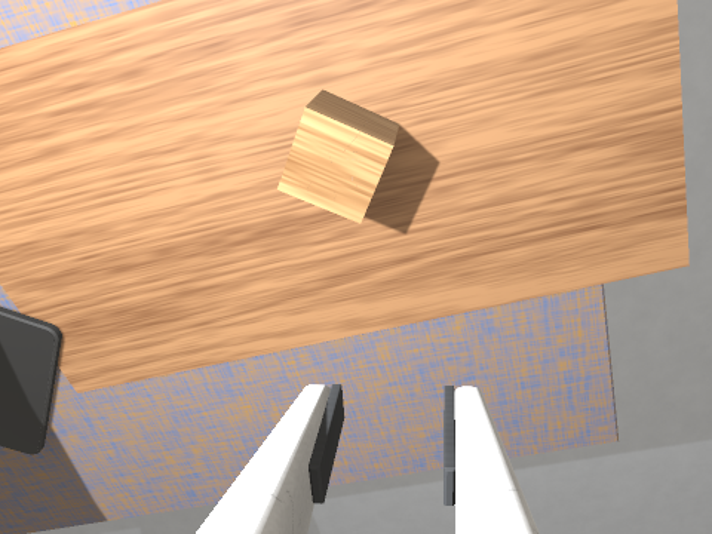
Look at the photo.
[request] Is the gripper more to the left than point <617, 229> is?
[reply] Yes.
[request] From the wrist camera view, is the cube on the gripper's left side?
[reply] Yes.
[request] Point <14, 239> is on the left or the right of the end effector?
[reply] Left.
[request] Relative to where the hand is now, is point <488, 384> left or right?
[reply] Right.
